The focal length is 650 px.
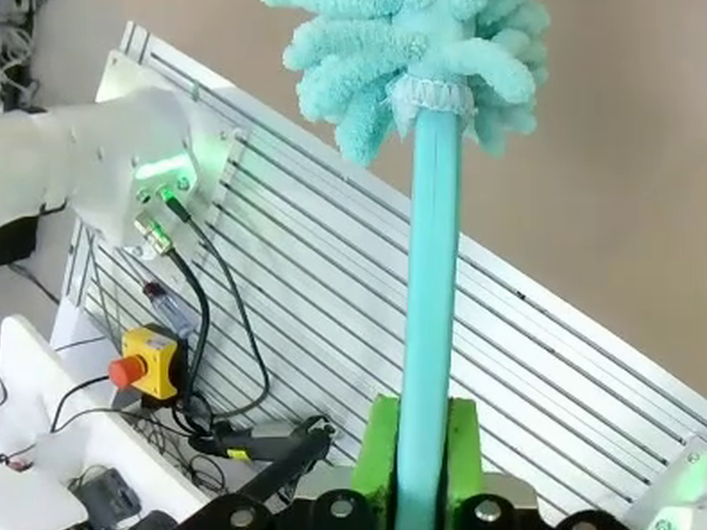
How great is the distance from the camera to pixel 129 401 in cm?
86.8

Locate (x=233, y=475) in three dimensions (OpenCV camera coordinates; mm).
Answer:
(-161, 281, 826)

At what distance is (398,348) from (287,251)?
16.6 cm

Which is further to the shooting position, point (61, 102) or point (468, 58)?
point (61, 102)

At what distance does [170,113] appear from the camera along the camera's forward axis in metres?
0.73

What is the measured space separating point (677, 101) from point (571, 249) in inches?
4.97

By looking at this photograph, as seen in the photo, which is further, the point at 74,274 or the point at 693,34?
the point at 74,274

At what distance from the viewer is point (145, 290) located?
85.5 cm

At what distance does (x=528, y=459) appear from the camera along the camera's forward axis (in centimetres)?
64.4

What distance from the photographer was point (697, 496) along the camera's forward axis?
0.55 metres

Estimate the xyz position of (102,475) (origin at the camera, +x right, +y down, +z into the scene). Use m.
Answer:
(-0.356, 0.298, 0.840)

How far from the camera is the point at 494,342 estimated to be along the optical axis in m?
0.64

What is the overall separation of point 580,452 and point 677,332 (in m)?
0.25

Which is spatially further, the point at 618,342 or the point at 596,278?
the point at 618,342

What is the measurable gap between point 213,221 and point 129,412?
30.2 cm

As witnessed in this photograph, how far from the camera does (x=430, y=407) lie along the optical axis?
13.1cm

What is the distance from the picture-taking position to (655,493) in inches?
22.59

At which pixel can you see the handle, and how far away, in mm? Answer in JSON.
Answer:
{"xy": [425, 305], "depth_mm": 132}
